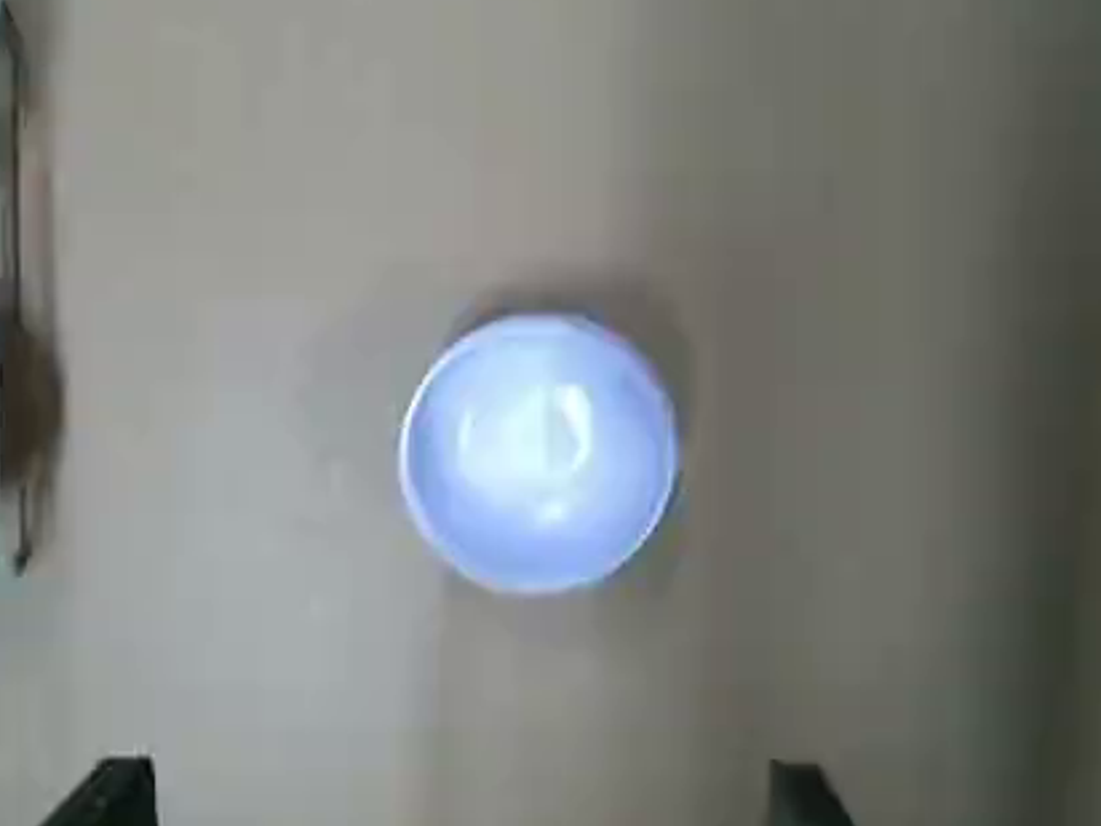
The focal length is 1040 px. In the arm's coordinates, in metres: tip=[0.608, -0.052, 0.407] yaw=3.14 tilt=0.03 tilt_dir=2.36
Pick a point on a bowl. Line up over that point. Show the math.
Bowl: pixel (538, 439)
Going straight down, the gripper lands at: (505, 429)
Error right in the image ≈ 0.017 m
Error up in the image ≈ -0.005 m
Image right, in the arm's axes = (cos(yaw), sin(yaw)) = (cos(3.14), sin(3.14)) = (-1.000, 0.002)
Image up, in the arm's axes = (-sin(yaw), cos(yaw)) = (-0.002, -1.000)
Move = error right · image right + error up · image up = 0.017 · (-1.000, 0.002) + (-0.005) · (-0.002, -1.000) = (-0.017, 0.005) m
Target = tip + move = (0.608, -0.052) + (-0.017, 0.005) = (0.591, -0.047) m
Distance to move = √((-0.017)² + 0.005²) = 0.018 m
Lined up before moving (within 0.02 m)? 0.018 < 0.02, so yes
